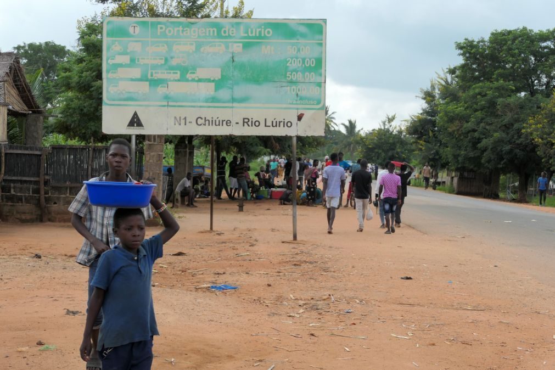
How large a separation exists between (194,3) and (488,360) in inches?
895

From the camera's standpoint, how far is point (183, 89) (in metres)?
13.7

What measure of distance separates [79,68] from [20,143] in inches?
153

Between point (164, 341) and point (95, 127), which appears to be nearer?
point (164, 341)

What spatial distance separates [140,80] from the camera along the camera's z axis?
44.8 feet

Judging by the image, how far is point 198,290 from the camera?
807 cm

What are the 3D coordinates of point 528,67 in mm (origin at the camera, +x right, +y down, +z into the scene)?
(14988, -7019, 38312)

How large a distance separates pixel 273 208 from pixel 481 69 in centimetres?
2335

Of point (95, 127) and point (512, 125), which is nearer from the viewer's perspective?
point (95, 127)

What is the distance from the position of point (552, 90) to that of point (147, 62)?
31184 millimetres

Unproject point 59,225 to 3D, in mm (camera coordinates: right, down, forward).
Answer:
(-5314, 981, 15633)

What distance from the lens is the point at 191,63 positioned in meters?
13.7

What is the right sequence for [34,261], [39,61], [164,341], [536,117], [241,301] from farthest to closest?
[39,61] > [536,117] > [34,261] > [241,301] > [164,341]

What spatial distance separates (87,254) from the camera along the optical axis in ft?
14.3

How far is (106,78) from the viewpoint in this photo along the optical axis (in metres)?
13.6

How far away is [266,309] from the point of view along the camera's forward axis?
23.4 ft

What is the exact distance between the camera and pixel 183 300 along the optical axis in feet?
24.0

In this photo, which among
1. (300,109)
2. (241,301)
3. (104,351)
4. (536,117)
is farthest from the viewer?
(536,117)

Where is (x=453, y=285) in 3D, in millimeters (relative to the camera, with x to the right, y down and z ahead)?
(2360, 1342, 8609)

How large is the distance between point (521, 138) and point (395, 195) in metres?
22.7

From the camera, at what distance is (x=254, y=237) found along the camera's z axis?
14016 mm

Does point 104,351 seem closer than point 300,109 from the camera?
Yes

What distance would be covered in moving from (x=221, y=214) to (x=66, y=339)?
48.5 feet
